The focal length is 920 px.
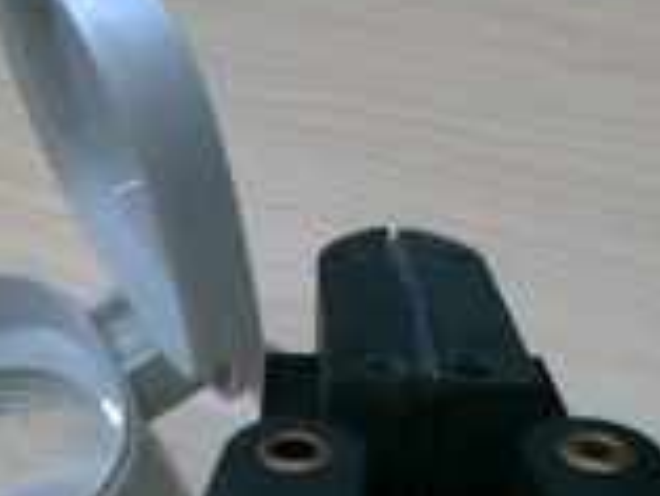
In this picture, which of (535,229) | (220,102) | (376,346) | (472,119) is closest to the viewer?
(376,346)

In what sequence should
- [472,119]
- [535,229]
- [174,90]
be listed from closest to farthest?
1. [174,90]
2. [535,229]
3. [472,119]

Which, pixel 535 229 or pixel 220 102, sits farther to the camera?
pixel 220 102

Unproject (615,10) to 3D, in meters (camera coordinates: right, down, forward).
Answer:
(0.128, -0.107, 0.412)

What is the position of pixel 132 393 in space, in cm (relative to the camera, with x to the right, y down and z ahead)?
(-3.7, 2.7, 17.0)

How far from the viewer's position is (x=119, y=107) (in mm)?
112

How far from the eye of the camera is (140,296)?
17.3 cm

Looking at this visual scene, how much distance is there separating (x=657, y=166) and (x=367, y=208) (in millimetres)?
107

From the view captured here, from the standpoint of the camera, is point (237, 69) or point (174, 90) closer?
point (174, 90)

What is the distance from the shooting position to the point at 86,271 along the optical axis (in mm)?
342

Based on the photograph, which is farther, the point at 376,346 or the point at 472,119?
the point at 472,119

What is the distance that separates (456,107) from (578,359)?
13.6 cm

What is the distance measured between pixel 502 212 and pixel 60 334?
184mm

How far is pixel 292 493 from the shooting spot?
0.223 feet

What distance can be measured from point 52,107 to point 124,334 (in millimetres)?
47

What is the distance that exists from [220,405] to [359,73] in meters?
0.181

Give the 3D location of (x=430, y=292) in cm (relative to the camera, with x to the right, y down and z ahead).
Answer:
(1.1, 0.5, 9.7)

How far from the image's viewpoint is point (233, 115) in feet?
1.309

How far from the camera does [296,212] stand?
1.143 feet

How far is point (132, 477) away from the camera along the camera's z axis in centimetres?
15.3

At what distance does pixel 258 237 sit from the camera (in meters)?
0.342

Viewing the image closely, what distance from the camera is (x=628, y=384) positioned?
27.3cm
